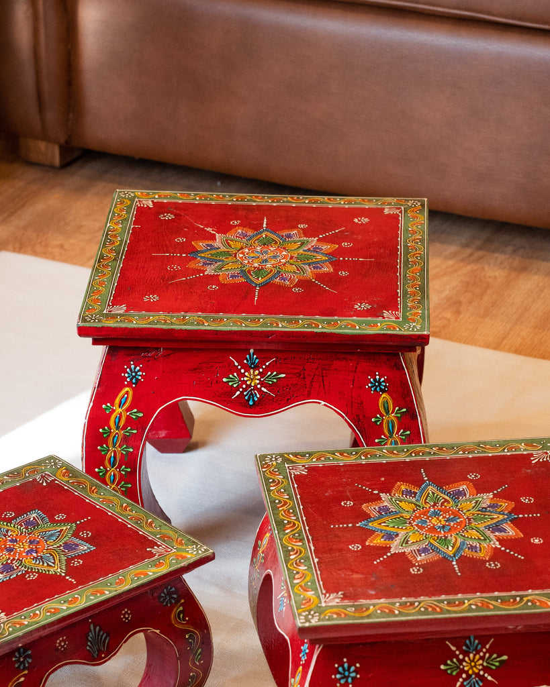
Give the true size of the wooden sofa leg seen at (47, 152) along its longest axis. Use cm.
9.0 centimetres

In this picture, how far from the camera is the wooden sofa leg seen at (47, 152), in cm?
203.9 centimetres

